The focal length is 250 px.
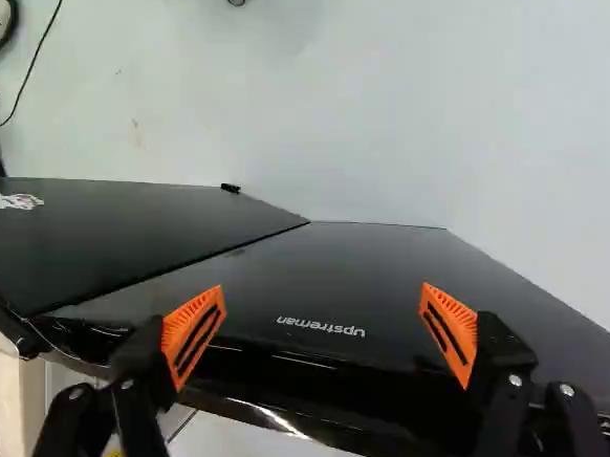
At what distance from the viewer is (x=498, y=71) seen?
0.707m

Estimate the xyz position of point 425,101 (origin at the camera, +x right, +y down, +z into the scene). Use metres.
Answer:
(0.384, -0.407, 0.782)

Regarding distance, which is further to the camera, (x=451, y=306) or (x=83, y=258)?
(x=83, y=258)

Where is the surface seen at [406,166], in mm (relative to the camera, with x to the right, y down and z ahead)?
(340, -209, 824)

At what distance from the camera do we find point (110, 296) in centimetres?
25.1

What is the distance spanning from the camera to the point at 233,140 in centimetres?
102.9

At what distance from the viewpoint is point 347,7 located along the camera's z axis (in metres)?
0.828

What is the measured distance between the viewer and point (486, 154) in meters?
0.742

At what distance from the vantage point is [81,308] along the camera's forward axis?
22.4cm

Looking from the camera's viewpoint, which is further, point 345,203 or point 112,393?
point 345,203

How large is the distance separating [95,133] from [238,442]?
1.663m

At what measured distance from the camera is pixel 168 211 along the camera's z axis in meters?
0.550

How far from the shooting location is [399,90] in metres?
0.804

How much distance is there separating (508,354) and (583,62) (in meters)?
1.018

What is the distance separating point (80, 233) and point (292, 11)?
3.170 ft

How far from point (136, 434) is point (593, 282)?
1.117 m

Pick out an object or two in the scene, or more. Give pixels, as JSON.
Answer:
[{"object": "door", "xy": [375, 263]}]

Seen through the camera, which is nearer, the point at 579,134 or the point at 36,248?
the point at 36,248
